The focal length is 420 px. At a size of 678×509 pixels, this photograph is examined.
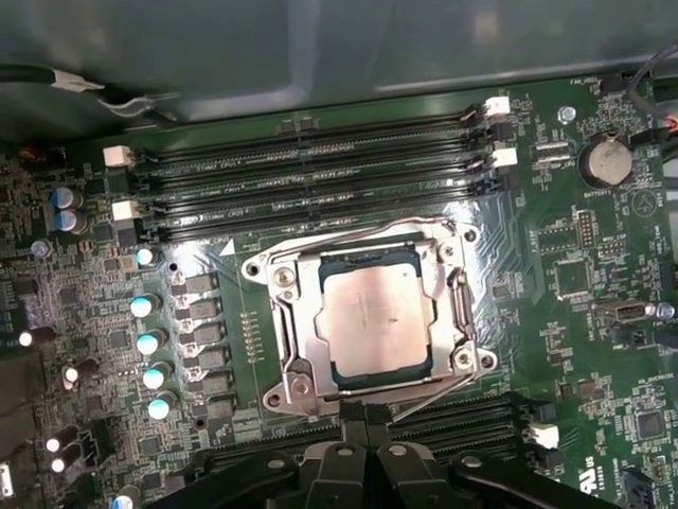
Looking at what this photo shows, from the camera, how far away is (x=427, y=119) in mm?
180

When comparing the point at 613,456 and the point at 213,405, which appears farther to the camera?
the point at 613,456

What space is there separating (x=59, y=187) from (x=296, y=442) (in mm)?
144

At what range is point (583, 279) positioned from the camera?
0.190 m

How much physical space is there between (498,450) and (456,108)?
0.150 m

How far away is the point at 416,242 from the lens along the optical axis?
177 millimetres

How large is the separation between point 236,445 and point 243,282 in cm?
7.0

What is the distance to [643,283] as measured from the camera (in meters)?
0.193

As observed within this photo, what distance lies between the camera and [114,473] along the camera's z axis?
0.572 ft

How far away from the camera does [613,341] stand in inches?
7.56

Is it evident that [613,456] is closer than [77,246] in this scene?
No

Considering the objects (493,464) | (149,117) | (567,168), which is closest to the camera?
(493,464)

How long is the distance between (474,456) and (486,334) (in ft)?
0.278

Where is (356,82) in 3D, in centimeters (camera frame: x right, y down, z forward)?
(0.7, -6.9, 16.2)

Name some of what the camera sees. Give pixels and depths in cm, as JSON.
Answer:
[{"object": "cpu", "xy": [376, 316], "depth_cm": 17.4}, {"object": "motherboard", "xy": [593, 266], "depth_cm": 19.0}]

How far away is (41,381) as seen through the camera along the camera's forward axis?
0.169 m

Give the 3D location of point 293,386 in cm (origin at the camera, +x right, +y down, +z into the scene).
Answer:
(-1.9, 5.2, 17.2)

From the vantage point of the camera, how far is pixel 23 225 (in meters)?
0.169
